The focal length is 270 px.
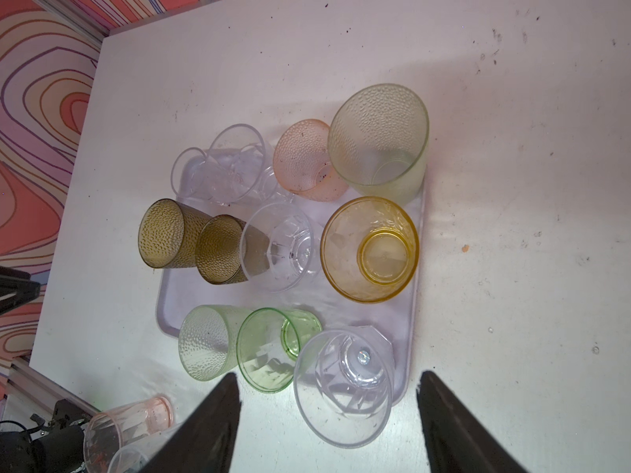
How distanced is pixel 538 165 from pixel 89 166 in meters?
0.784

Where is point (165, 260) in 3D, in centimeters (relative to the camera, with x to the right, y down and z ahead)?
(-16.9, 2.6, 30.6)

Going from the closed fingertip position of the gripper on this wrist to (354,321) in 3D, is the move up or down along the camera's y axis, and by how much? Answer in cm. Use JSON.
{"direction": "down", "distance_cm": 4.2}

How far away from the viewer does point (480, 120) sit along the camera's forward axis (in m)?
0.279

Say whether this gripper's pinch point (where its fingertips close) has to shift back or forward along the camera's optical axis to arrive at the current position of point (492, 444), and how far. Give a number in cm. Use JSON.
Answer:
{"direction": "back", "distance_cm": 3.4}

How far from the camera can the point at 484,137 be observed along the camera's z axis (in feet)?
0.901

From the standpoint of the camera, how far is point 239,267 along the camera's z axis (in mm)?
287

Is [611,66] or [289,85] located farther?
[289,85]

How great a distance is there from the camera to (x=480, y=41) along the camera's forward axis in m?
0.290

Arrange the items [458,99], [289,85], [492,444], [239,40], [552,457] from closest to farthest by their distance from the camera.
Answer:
[492,444], [552,457], [458,99], [289,85], [239,40]

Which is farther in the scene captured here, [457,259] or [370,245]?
[370,245]

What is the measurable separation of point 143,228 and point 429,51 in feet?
1.307

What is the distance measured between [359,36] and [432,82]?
12.4cm

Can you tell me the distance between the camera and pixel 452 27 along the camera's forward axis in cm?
30.5

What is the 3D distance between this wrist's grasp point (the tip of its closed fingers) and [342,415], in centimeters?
17.6

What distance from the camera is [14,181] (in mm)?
579

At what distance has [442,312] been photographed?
0.269 m

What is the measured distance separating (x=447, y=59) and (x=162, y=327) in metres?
0.527

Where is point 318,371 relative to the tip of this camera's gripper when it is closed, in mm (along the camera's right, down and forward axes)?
(1, 71, 160)

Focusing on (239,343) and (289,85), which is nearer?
(239,343)

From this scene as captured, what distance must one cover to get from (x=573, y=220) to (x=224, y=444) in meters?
0.314

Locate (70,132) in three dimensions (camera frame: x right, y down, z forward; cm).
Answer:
(-57.6, -23.1, 64.4)

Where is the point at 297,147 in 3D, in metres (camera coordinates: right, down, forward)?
(-0.020, -0.093, 0.299)

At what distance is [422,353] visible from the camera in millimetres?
271

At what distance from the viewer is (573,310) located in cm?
22.6

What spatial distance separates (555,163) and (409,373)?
24.1 cm

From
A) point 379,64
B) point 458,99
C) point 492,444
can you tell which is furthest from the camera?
point 379,64
